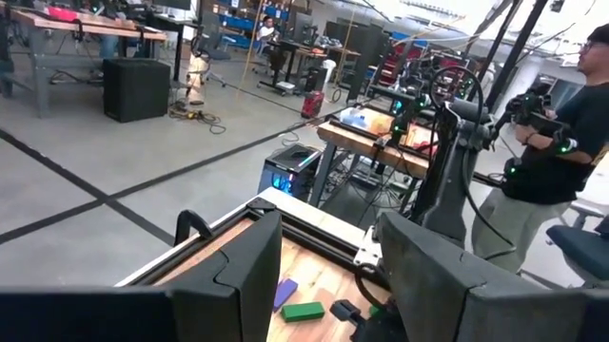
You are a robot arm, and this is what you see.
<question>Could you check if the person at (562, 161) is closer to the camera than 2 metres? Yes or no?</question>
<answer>yes</answer>
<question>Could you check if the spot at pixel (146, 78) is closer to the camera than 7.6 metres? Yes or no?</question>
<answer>yes</answer>
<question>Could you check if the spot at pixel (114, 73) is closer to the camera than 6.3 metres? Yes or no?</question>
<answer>yes</answer>
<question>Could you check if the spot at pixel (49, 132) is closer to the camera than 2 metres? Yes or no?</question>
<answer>no</answer>
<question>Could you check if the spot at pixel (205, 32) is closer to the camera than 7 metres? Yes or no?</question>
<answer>yes</answer>
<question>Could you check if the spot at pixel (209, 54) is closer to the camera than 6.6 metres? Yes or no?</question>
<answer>yes</answer>
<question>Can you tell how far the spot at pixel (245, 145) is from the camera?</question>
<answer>3.43 metres</answer>
